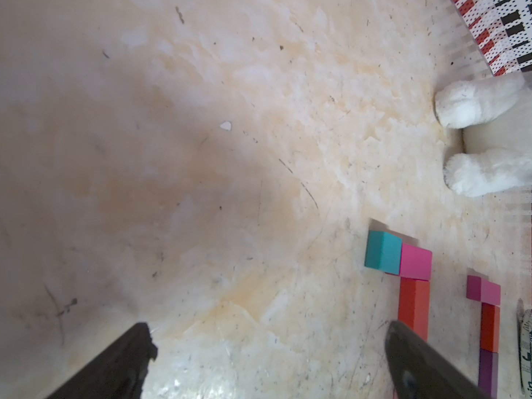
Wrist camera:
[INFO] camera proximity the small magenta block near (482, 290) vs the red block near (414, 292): The red block
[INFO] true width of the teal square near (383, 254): 0.032 m
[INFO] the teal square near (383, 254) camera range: 0.201 m
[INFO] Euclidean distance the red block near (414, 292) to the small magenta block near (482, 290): 0.185 m
